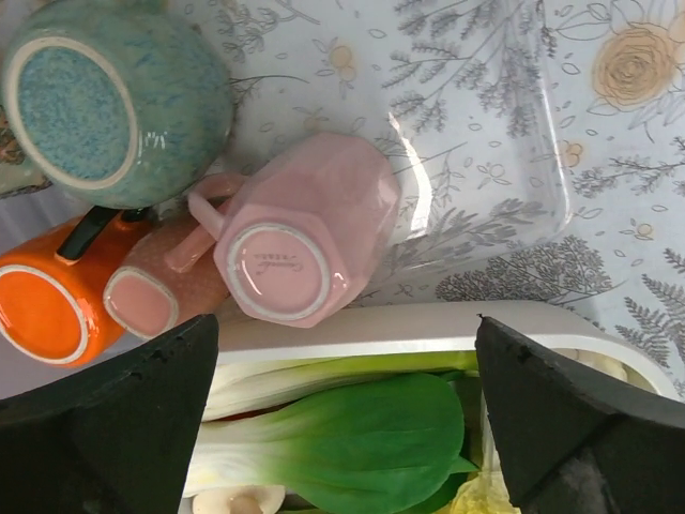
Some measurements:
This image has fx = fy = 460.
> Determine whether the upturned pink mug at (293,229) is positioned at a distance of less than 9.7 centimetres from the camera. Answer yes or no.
no
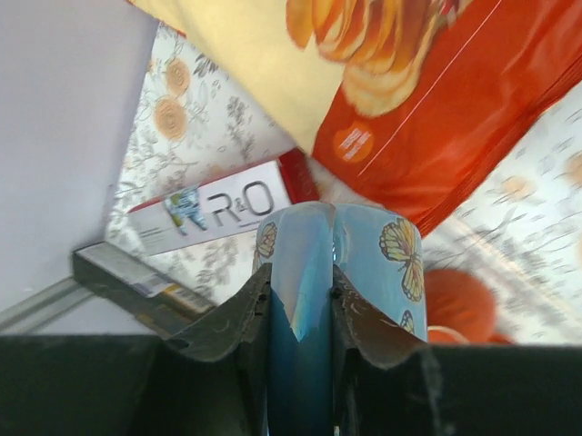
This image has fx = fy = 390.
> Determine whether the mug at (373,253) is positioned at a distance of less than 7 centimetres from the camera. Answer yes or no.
no
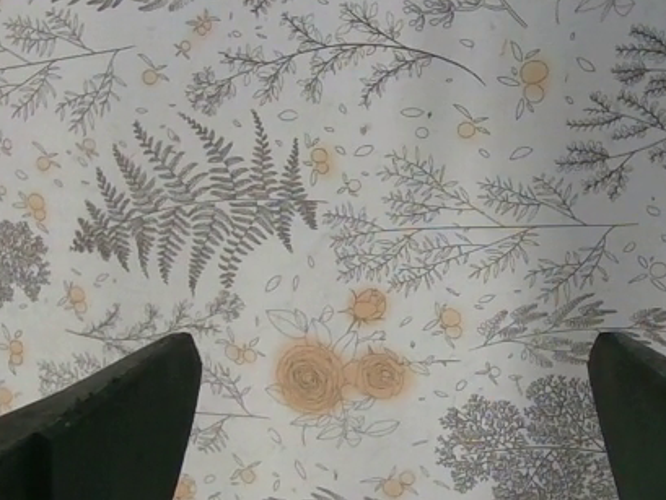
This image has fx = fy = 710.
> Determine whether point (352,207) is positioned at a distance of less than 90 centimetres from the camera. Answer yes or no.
yes
